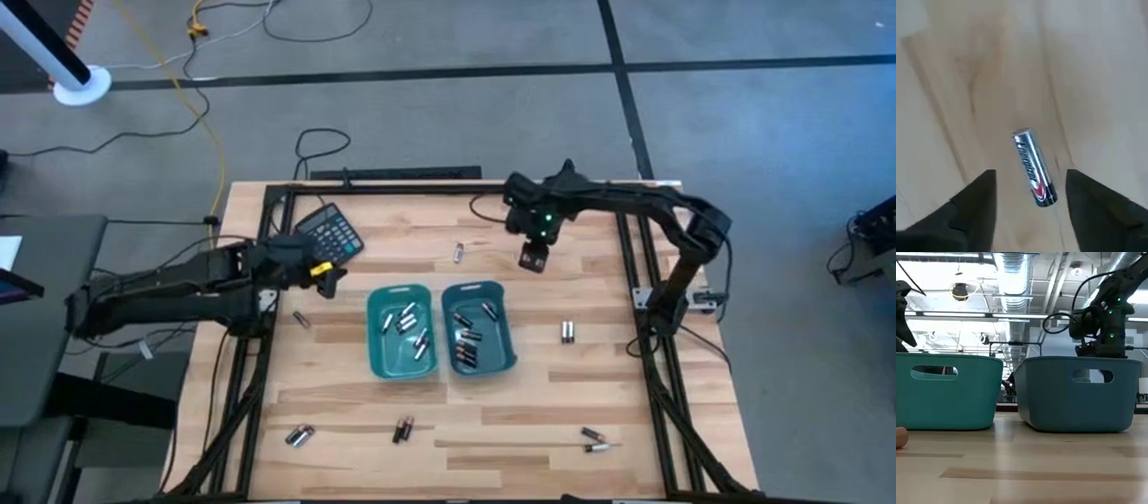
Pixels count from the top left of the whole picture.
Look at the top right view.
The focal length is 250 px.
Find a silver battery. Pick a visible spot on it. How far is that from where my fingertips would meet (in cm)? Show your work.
Where the fingertips would meet: pixel (1031, 182), depth ~ 10.9 cm
Silver battery: pixel (1033, 168), depth ~ 15.5 cm
Forward = object depth - fingertip depth = 15.5 - 10.9 = 4.6 cm
Right of the fingertips ~ 0.6 cm
Down from the fingertips ~ -0.1 cm
Straight-line distance = sqrt(forward**2 + right**2 + down**2) = sqrt(4.6**2 + 0.6**2 + (-0.1)**2) = 4.6 cm
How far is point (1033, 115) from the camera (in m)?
0.15
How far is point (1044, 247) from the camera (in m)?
0.17
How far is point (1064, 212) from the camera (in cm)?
16.7
